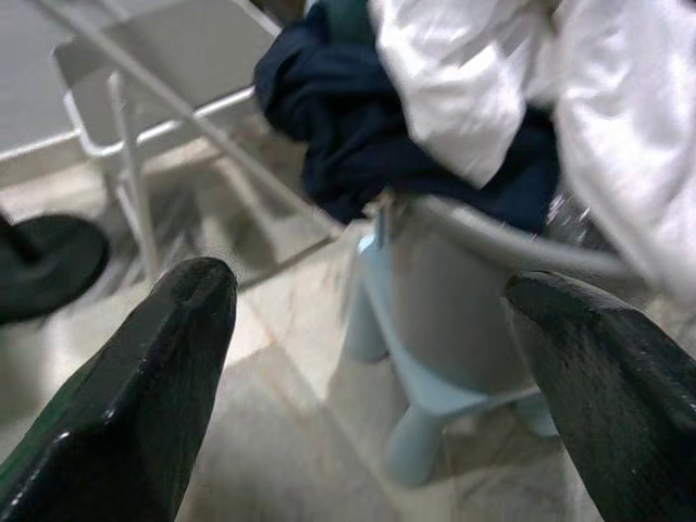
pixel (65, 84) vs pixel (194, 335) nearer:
Pixel (194, 335)
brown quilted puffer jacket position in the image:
No brown quilted puffer jacket in this image
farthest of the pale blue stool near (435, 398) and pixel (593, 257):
The pale blue stool near (435, 398)
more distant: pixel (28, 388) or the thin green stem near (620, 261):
Not found
